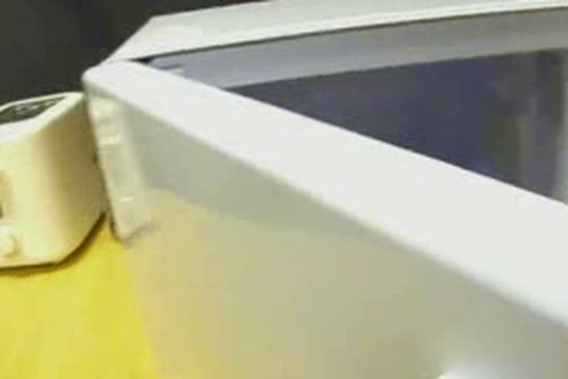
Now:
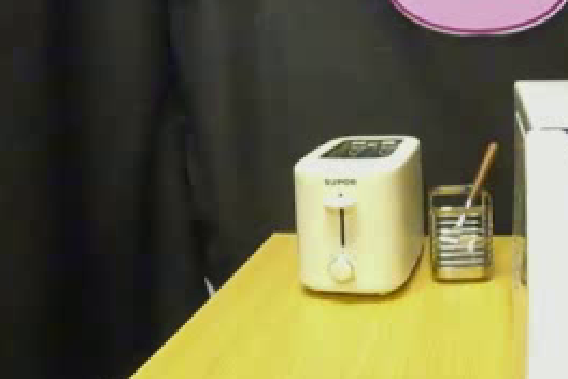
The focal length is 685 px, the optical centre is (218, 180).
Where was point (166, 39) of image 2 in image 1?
out of view
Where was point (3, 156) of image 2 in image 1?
out of view
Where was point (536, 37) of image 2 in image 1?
out of view
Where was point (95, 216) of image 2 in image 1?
out of view
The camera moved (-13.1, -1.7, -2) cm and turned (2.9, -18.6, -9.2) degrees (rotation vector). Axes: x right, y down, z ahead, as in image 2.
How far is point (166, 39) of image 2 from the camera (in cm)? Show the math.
Same point in image 1: out of view, so can't triangulate
Estimated depth ≈ 98.0 cm
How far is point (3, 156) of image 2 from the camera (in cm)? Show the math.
Same point in image 1: out of view, so can't triangulate
Estimated depth ≈ 66.2 cm
